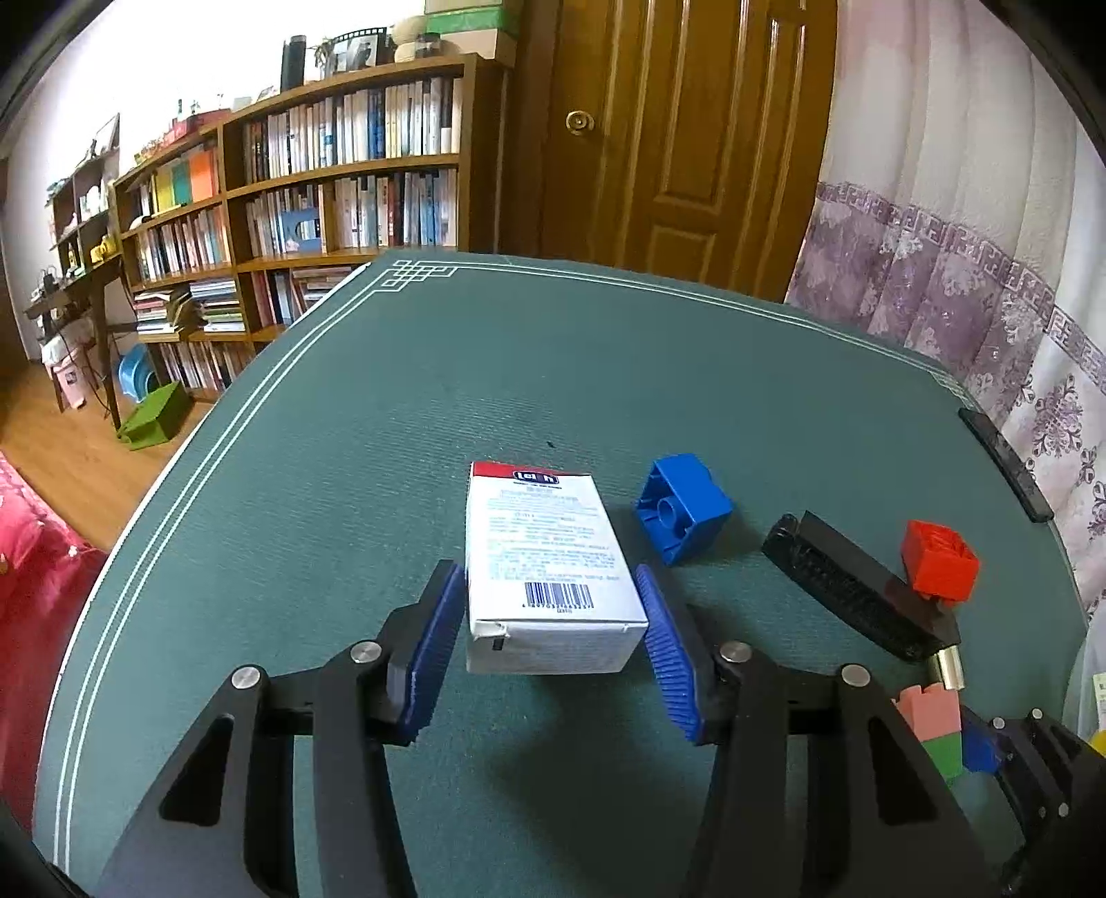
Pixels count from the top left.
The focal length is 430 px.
Measured point to point, the white box near (547, 574) and the desk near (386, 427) are 14.5 centimeters apart.
The width across the white box works out to 4.5 centimeters.
Between the wooden door and the blue brick, the one that lies farther from the camera is the wooden door.
The distance from the camera to the black comb is 13.5 centimeters.
